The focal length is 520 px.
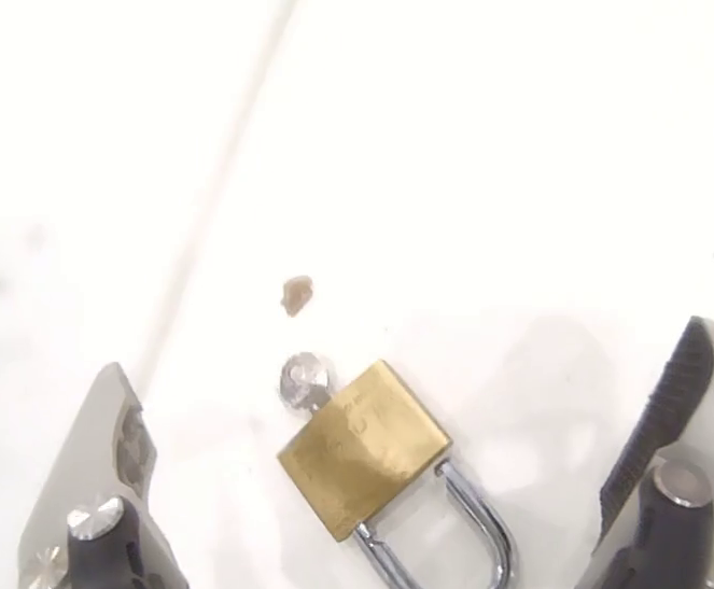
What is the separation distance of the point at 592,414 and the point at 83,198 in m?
0.22

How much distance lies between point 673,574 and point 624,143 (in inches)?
5.39

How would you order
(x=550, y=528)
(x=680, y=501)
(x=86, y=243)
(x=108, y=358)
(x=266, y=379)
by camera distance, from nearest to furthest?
(x=680, y=501) < (x=550, y=528) < (x=266, y=379) < (x=108, y=358) < (x=86, y=243)

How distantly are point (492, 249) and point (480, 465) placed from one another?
67 mm

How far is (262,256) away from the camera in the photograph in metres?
0.19

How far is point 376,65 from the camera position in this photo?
0.658 feet

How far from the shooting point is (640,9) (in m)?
0.17

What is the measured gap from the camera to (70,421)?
201 mm

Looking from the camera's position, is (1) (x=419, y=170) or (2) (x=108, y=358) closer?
(1) (x=419, y=170)

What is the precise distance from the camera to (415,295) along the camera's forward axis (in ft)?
0.55

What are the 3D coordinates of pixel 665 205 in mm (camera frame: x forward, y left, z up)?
(149, -92, 27)

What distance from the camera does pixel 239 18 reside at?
0.756ft

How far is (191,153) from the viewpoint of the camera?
218 mm

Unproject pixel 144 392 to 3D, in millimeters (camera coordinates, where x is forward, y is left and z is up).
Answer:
(193, 77, -36)

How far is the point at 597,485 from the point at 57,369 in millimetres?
200

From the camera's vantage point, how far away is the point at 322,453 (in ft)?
0.50

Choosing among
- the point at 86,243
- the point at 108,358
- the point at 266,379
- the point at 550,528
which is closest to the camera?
the point at 550,528

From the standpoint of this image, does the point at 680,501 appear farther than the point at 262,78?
No

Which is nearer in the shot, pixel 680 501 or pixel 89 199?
pixel 680 501

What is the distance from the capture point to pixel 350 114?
198mm

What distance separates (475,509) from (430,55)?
6.20 inches

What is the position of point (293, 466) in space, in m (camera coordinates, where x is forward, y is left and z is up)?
(0.155, 0.019, -0.052)

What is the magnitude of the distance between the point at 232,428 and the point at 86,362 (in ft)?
0.23
